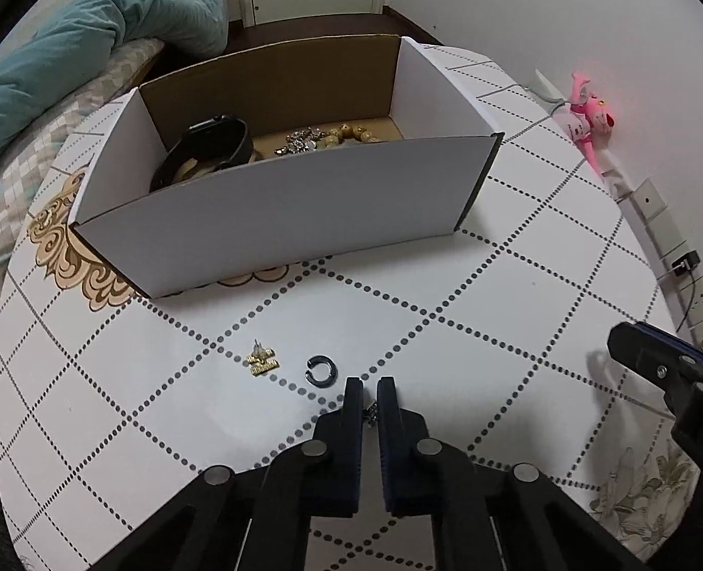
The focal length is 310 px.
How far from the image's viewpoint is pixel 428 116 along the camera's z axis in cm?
15.7

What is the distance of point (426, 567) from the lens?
0.306 feet

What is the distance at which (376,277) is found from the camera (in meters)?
0.15

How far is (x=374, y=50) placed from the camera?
162 millimetres

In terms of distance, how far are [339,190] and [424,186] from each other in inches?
1.46

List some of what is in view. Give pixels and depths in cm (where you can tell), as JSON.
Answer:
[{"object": "small gold earring", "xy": [371, 411]}, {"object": "open white cardboard box", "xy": [283, 223], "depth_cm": 12.6}, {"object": "black open ring", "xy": [320, 368]}, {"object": "table", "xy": [518, 284], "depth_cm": 15.6}, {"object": "black watch", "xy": [211, 146], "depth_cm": 17.9}]

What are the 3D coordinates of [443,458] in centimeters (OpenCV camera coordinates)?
(2.3, 4.4, 6.9)

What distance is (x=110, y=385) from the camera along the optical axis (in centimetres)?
12.5

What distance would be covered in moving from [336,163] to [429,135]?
0.09 meters

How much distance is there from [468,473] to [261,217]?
0.11 meters

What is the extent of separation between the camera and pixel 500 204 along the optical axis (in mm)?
181

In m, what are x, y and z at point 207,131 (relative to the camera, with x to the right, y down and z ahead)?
(-0.093, -0.099, 0.168)

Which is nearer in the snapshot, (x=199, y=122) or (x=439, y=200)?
(x=439, y=200)

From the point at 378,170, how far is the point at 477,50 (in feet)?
4.24

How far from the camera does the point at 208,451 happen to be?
4.56 inches

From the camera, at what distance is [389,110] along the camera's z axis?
0.684 feet

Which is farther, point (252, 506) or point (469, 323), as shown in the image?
point (469, 323)

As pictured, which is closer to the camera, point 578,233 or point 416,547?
point 416,547
